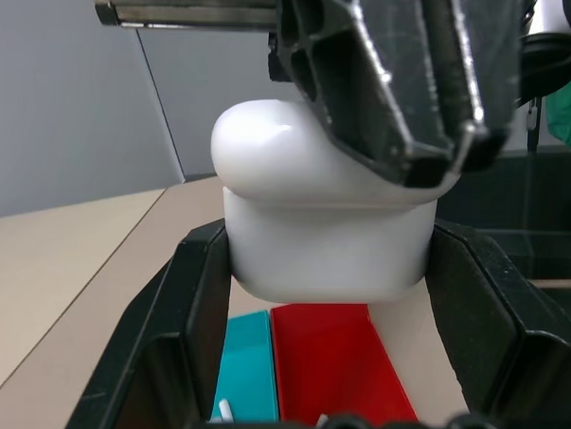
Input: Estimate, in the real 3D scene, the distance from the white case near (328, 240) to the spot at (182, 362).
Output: roughly 3.8 cm
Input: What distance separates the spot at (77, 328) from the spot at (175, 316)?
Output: roughly 35.1 cm
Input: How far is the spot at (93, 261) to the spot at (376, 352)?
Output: roughly 38.1 cm
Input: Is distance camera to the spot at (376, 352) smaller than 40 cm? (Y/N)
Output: Y
